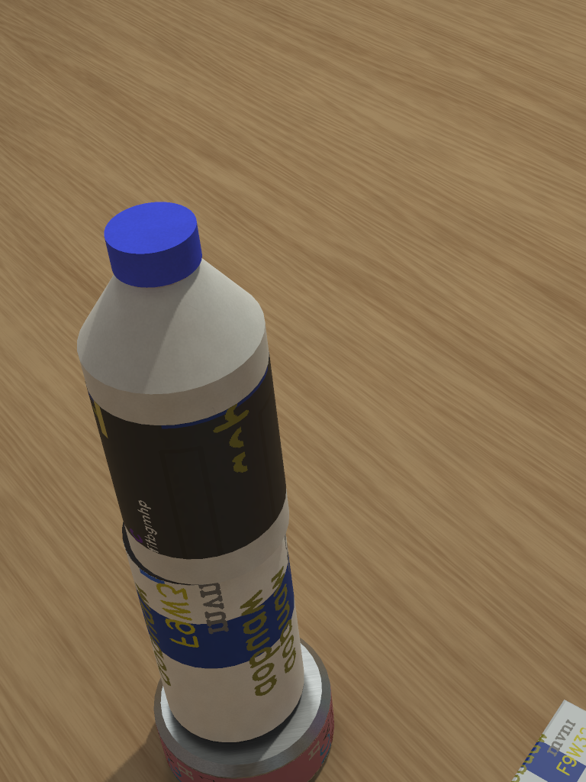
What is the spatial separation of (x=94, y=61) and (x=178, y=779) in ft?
2.708

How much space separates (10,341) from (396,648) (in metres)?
0.383

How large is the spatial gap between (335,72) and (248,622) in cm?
75.3

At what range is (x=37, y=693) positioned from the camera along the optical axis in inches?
23.06

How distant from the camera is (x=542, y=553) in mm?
627

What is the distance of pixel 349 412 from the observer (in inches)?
28.61

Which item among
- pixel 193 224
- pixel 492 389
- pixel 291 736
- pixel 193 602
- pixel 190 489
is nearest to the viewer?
pixel 193 224

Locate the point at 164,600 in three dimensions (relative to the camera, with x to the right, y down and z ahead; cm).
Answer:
(-5.1, 8.3, 44.8)

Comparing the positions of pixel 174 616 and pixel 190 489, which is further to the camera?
pixel 174 616

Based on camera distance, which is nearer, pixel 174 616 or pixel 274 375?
pixel 174 616

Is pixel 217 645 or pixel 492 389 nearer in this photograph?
pixel 217 645

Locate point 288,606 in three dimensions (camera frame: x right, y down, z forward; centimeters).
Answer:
(-0.2, 9.2, 48.2)

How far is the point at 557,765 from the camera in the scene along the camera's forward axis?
0.303 m

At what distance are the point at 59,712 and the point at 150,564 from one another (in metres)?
0.185

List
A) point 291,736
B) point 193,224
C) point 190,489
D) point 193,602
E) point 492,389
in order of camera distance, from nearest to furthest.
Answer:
point 193,224 → point 190,489 → point 193,602 → point 291,736 → point 492,389

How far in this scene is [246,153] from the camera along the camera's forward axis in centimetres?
99.0

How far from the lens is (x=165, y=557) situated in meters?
0.423

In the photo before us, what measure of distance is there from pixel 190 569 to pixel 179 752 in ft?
0.445

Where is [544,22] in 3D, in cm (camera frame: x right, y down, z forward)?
(25.4, -37.1, 113.7)

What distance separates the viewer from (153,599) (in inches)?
17.83

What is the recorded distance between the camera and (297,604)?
0.615 metres

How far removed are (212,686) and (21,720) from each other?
0.478 ft

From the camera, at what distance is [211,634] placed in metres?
0.457
